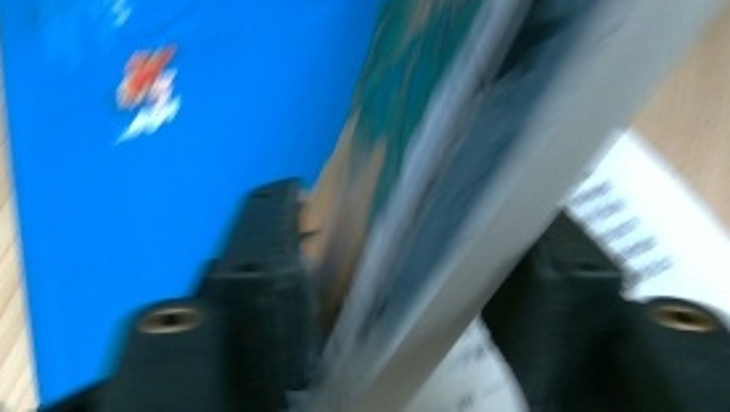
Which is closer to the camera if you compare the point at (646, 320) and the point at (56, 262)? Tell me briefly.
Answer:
The point at (646, 320), by the look of it.
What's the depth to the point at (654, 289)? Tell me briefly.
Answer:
6.3 inches, roughly.
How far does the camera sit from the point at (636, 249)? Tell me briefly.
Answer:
6.6 inches or so.
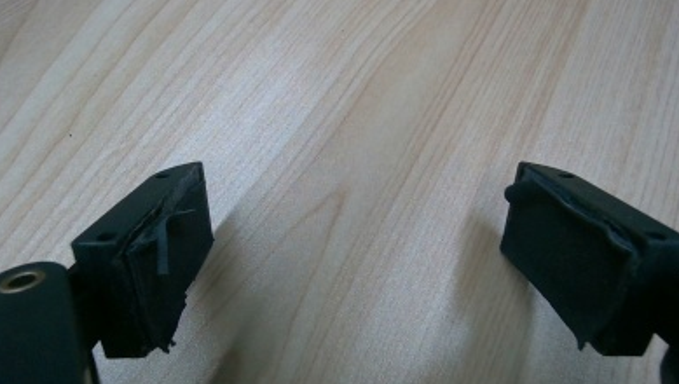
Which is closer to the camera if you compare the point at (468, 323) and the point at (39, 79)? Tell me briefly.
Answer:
The point at (468, 323), by the look of it.
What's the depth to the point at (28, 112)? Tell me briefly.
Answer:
4.5 inches, roughly.
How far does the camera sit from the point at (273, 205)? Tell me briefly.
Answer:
4.1 inches or so.
